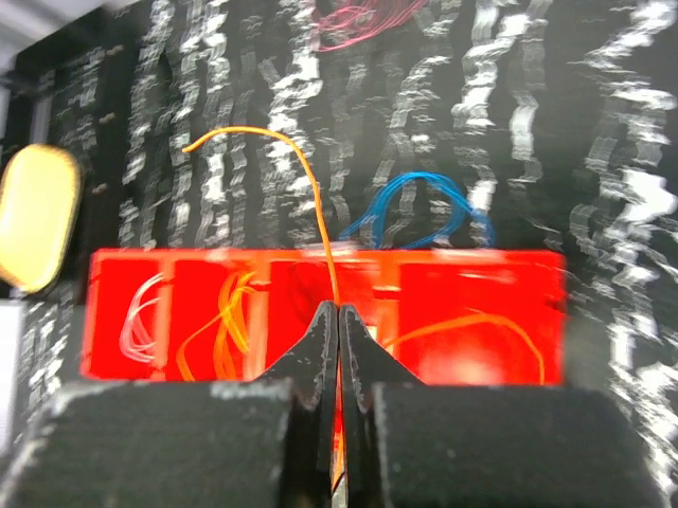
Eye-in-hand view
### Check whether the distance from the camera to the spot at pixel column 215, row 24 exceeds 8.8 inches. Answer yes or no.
yes

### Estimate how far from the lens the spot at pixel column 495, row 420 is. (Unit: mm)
33 millimetres

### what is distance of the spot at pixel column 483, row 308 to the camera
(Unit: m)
0.360 metres

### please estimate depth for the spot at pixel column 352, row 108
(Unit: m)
0.443 metres

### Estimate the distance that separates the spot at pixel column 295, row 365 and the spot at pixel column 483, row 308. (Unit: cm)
30.3 centimetres

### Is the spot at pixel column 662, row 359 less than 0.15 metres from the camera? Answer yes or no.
no

